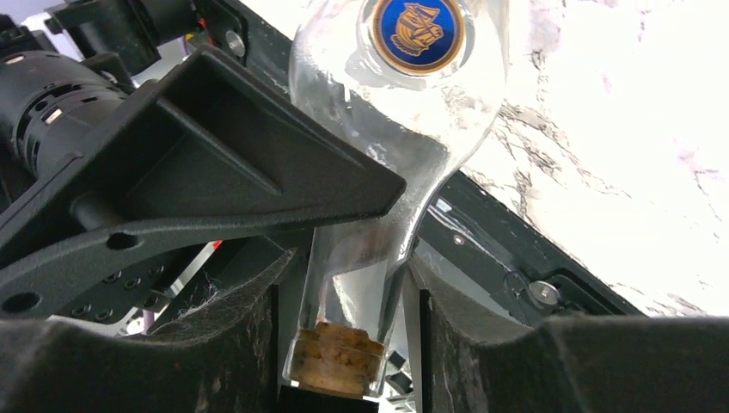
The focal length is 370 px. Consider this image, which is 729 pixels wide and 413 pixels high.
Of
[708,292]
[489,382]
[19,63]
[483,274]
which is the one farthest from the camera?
[483,274]

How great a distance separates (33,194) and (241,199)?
60mm

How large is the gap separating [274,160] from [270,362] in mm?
59

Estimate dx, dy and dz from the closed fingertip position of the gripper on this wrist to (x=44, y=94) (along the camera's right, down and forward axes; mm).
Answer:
(-134, -68, 10)

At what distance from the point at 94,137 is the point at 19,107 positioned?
0.084 meters

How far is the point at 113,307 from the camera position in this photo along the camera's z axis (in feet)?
0.471

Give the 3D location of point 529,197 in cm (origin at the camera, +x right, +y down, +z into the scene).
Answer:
(13.7, -1.0, 31.1)

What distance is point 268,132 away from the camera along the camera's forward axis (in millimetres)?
121

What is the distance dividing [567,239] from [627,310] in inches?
3.27

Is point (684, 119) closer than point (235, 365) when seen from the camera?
No

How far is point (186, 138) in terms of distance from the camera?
0.412ft

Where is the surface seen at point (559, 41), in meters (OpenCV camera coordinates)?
(0.117, -0.101, 0.224)

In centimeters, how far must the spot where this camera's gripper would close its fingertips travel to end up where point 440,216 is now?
26.2

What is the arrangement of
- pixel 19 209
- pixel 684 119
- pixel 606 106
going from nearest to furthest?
pixel 19 209 < pixel 684 119 < pixel 606 106

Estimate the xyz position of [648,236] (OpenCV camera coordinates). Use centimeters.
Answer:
(20.2, 2.0, 26.4)

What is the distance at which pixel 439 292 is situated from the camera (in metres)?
0.095

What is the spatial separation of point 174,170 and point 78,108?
0.230ft

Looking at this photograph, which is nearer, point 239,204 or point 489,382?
point 489,382

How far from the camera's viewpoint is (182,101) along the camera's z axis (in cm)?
12.0

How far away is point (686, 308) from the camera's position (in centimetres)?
28.1

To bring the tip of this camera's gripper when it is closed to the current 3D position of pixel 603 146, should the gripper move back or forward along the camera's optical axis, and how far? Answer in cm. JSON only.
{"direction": "forward", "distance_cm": 9.7}

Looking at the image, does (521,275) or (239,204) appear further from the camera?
(521,275)

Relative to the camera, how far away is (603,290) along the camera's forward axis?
32.2cm

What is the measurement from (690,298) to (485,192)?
16.9 centimetres

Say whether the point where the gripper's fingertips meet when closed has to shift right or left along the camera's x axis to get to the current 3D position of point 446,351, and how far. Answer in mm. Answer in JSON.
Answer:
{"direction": "right", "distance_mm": 20}

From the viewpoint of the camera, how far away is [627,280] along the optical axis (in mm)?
300

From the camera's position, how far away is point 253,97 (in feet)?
0.404
